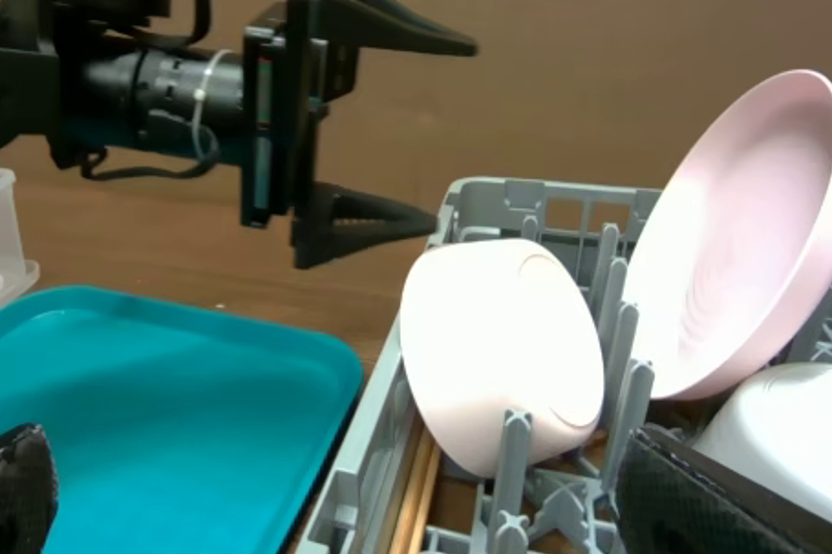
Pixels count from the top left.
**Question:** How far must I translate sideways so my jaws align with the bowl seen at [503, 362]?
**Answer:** Estimate: 7 cm to the right.

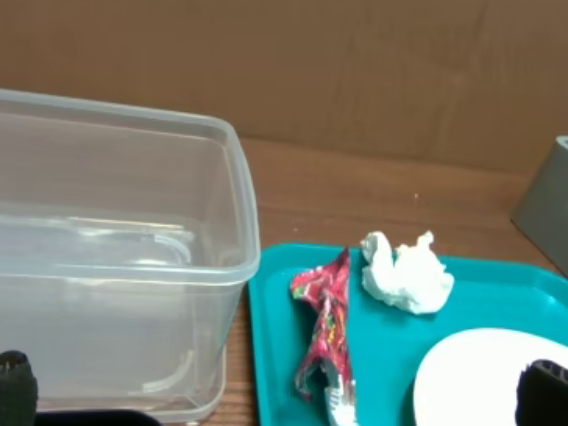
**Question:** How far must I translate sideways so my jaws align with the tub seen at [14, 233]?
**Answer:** Estimate: 20 cm to the left.

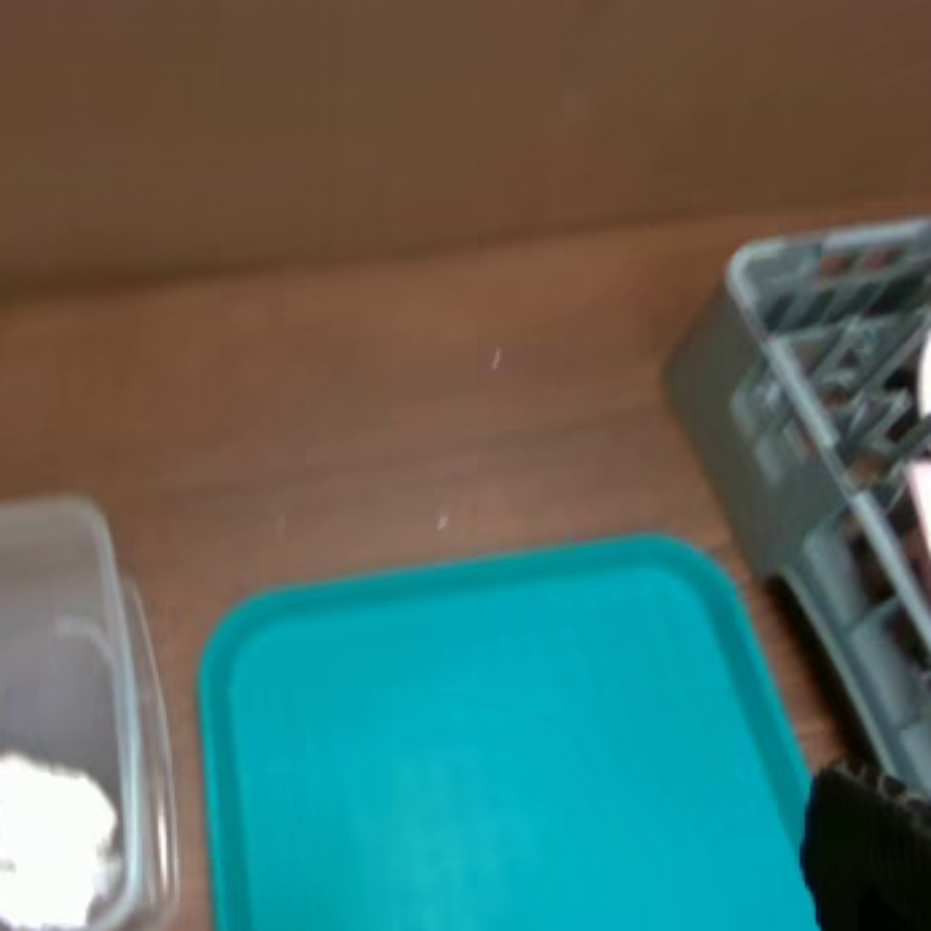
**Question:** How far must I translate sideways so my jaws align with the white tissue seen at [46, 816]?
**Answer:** Estimate: 16 cm to the left.

